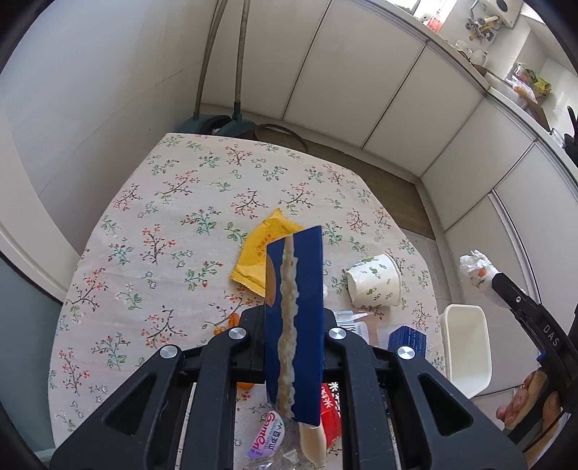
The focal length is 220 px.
How far back from the lens is the spot at pixel 115,138?
Answer:
approximately 36.3 centimetres
What depth would a depth sensor at the camera report for the spot at pixel 109,185?
Answer:
approximately 40.2 centimetres
The spot at pixel 398,205 to the spot at pixel 115,138, how far?
Answer:
approximately 110.2 centimetres
Depth difference? the spot at pixel 399,110 vs. the spot at pixel 358,375.
Answer:
approximately 72.5 centimetres
Find which of the spot at pixel 398,205 and the spot at pixel 334,219 lies farther from the camera.
Answer:
the spot at pixel 398,205
Where along the depth axis is the spot at pixel 323,200, counting from the camera?
Answer:
approximately 39.5 centimetres
The spot at pixel 334,219 to the spot at pixel 109,185, how far?
Answer:
approximately 52.4 centimetres
